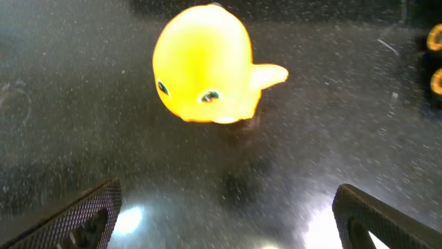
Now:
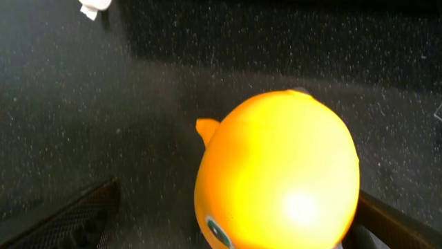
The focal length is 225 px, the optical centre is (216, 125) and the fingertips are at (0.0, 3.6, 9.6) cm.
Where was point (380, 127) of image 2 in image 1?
[331, 53]
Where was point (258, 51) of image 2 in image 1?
out of view
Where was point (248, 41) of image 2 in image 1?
out of view
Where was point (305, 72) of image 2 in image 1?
[271, 12]
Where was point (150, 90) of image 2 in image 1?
[145, 38]
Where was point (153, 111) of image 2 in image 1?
[149, 54]
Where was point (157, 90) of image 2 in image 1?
[150, 37]
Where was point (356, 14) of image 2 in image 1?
out of view
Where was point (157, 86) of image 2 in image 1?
[150, 34]
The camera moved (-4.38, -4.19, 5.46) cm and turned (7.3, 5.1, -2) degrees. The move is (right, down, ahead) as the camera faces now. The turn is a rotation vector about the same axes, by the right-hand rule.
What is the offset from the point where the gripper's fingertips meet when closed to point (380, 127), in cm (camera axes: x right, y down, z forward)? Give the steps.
In image 1: (331, 53)
Lens distortion: small
Corrected for the turn = (331, 53) rotated by (-7.3, -5.1, 2) degrees = (306, 89)
Parallax in x = 306 - 380 = -74 px
Pixels from centre = 306 - 216 = 90 px
Depth = (focal length * move right - pixels from centre * move ahead) / parallax = (225 * (-4.38) - 90 * 5.46) / (-74) = (-985.5 - 491.4) / (-74) = -1476.9 / (-74) = 20.0 cm
Right of the camera ≈ 14.8 cm
Down from the camera ≈ 0.2 cm
From the fingertips = (right, down, depth) - fingertips = (14.8, 0.2, 20.0) - (0.0, 3.6, 9.6) = (14.8, -3.4, 10.4) cm
Between the fingers? no
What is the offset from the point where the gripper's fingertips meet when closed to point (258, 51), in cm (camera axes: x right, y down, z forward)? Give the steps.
In image 1: out of view, so can't triangulate
Depth by eye ≈ 23.5 cm
Right of the camera = (x - centre x) * depth / focal length = (258 - 216) * 23.5 / 225 = 4.4 cm
Down from the camera = (y - centre y) * depth / focal length = (51 - 125) * 23.5 / 225 = -7.7 cm
From the fingertips = (right, down, depth) - fingertips = (4.4, -7.7, 23.5) - (0.0, 3.6, 9.6) = (4.4, -11.3, 13.9) cm
Between the fingers? no
